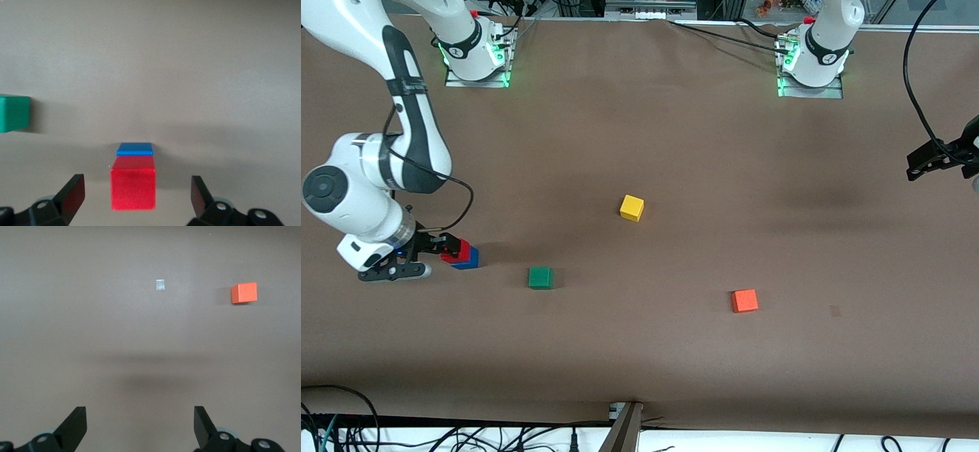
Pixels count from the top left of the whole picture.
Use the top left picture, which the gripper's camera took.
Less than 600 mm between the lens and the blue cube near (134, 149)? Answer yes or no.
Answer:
Yes
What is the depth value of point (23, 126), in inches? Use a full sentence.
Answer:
In camera coordinates, point (23, 126) has a depth of 11.0 in.
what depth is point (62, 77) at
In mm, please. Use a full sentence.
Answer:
The z-distance from the camera to point (62, 77) is 288 mm.
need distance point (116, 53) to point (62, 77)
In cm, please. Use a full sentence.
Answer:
The actual distance between point (116, 53) and point (62, 77) is close to 9.4 cm.
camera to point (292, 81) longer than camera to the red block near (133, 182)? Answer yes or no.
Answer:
Yes
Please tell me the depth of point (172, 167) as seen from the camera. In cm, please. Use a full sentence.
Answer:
Along the camera's viewing axis, point (172, 167) is 30.3 cm out.
